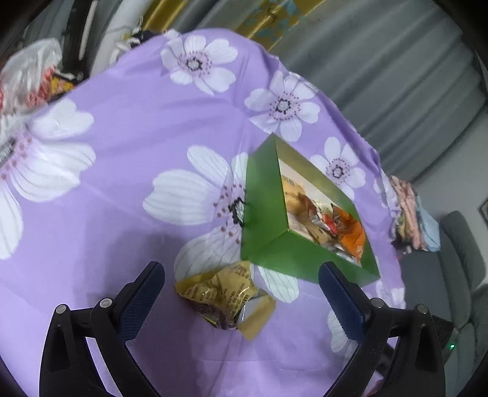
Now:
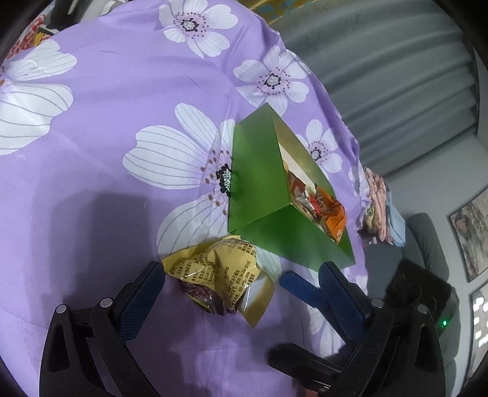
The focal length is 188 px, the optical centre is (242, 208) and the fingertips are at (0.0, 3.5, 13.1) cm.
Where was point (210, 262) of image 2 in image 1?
[215, 285]
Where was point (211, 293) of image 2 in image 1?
[217, 312]
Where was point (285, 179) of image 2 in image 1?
[285, 205]
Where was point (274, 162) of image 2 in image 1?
[277, 193]
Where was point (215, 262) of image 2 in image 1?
[218, 285]
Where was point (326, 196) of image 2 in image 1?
[342, 214]
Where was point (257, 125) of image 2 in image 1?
[265, 156]
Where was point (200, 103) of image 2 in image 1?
[211, 142]
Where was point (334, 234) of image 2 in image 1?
[353, 251]
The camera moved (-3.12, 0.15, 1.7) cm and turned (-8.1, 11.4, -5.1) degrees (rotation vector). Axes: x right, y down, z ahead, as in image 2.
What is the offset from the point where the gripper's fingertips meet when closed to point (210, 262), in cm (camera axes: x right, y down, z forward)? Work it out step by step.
In image 1: (215, 285)
Lens distortion: small
Without the rotation = (215, 285) rotated by (8.1, -11.4, 5.1) degrees = (172, 254)
Parallax in x = 172 − 210 = -38 px
Pixels from centre = 172 − 242 = -70 px
Depth = (focal length × move right − pixels from centre × move ahead) ÷ parallax = (188 × (-3.12) − (-70) × 1.7) ÷ (-38) = (-586.56 − (-119)) ÷ (-38) = -467.56 ÷ (-38) = 12.3 cm
Right of the camera ≈ -2.1 cm
Down from the camera ≈ 3.7 cm
From the fingertips = (right, down, depth) − fingertips = (-2.1, 3.7, 12.3) − (0.0, 3.5, 13.1) = (-2.1, 0.2, -0.8) cm
If I closed now, would that point be between the fingertips? maybe
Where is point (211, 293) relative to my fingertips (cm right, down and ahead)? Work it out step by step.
In image 1: (217, 312)
Lens distortion: large, but it has little effect on this depth
Without the rotation = (217, 312) rotated by (8.1, -11.4, 5.1) degrees = (172, 280)
Parallax in x = 172 − 211 = -39 px
Pixels from centre = 172 − 242 = -70 px
Depth = (focal length × move right − pixels from centre × move ahead) ÷ parallax = (188 × (-3.12) − (-70) × 1.7) ÷ (-39) = (-586.56 − (-119)) ÷ (-39) = -467.56 ÷ (-39) = 12.0 cm
Right of the camera ≈ -2.1 cm
Down from the camera ≈ 5.9 cm
From the fingertips = (right, down, depth) − fingertips = (-2.1, 5.9, 12.0) − (0.0, 3.5, 13.1) = (-2.1, 2.4, -1.1) cm
If I closed now, would that point be between the fingertips? no
